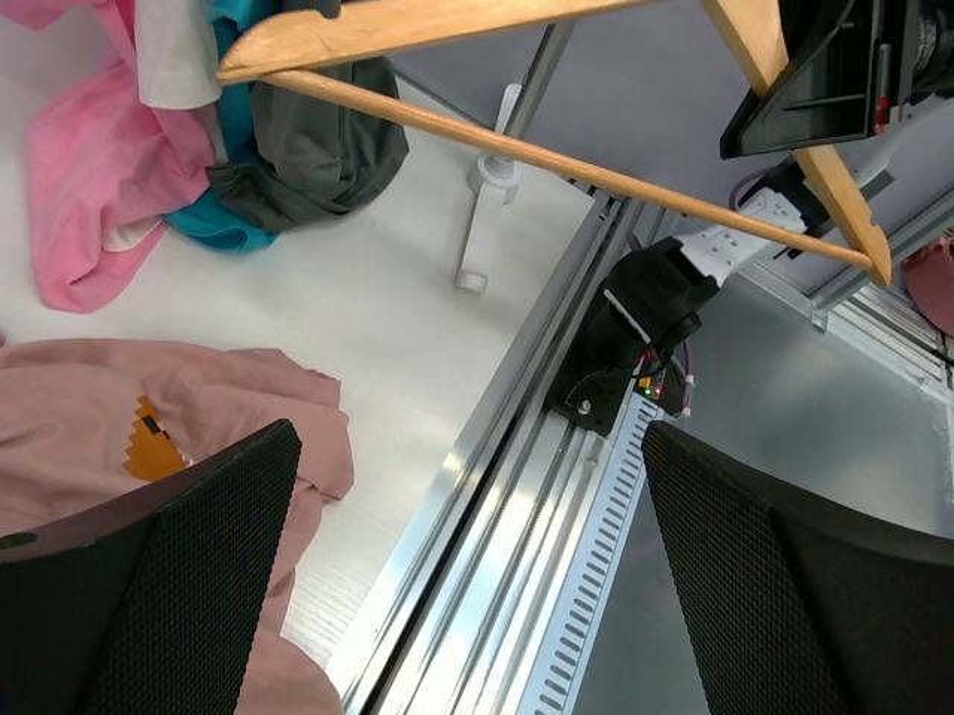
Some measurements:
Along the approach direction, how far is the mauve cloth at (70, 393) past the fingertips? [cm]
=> 14.0
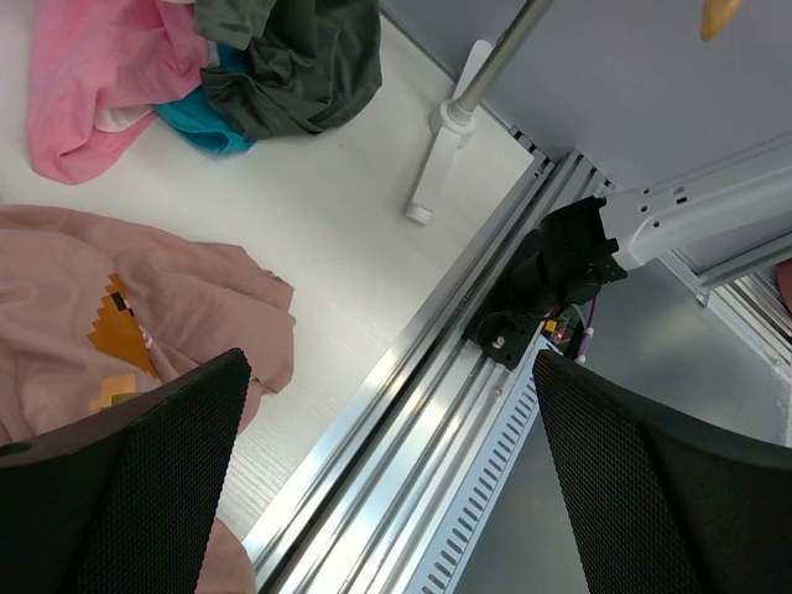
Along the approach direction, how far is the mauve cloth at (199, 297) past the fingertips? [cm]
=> 15.9
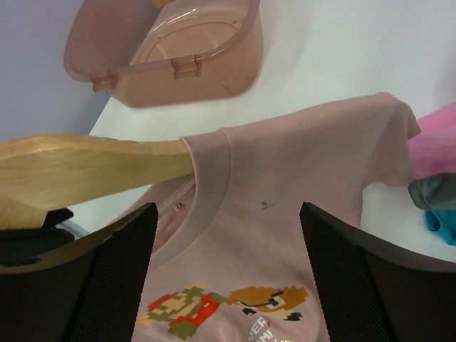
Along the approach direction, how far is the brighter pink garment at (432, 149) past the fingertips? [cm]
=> 18.8
